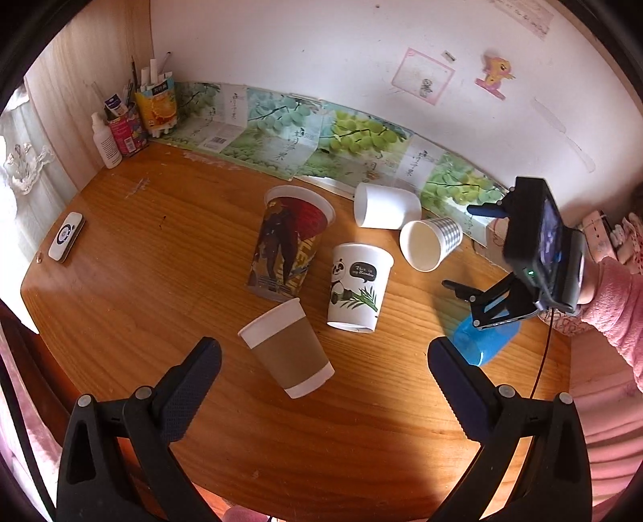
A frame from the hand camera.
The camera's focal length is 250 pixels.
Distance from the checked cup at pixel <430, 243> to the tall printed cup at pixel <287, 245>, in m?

Approx. 0.188 meters

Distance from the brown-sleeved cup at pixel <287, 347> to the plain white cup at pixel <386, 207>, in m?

Approx. 0.220 meters

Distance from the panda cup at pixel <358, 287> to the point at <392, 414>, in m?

Approx. 0.159 meters

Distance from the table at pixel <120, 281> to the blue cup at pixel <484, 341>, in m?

Approx. 0.486 meters

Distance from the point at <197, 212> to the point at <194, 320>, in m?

Approx. 0.161 meters

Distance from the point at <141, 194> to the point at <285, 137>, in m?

Approx. 0.285 meters

